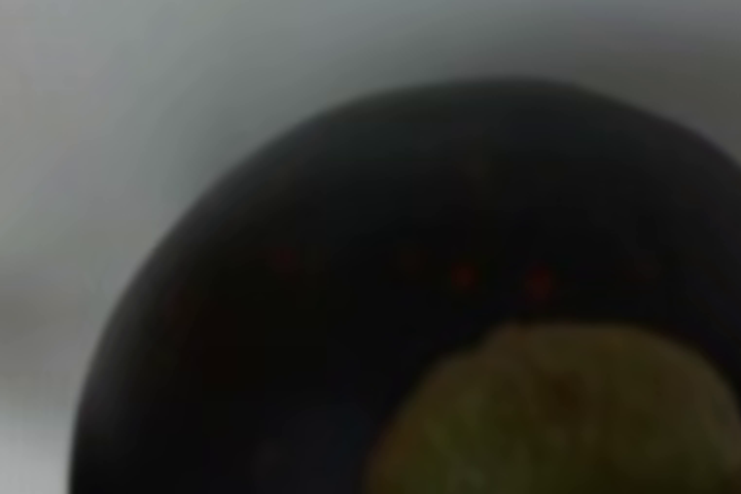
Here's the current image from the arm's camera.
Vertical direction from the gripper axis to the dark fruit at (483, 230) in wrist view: Up.
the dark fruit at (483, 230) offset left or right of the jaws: Right: 0.009 metres.
